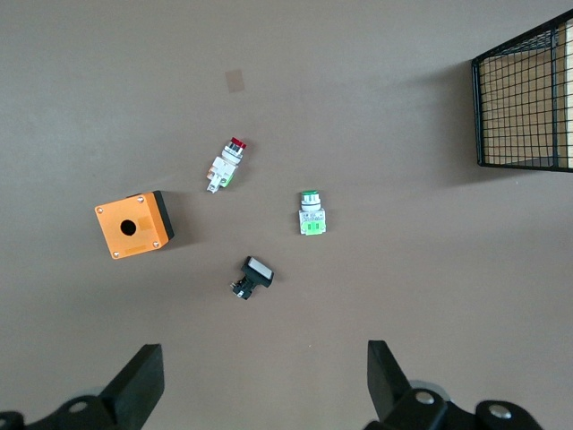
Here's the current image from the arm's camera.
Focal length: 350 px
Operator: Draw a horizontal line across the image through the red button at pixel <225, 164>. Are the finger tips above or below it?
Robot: Below
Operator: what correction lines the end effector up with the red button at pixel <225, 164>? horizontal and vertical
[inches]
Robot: Left: 3.2 inches; up: 4.3 inches
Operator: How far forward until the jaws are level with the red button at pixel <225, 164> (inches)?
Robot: 13.1 inches
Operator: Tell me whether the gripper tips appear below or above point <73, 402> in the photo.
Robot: Above
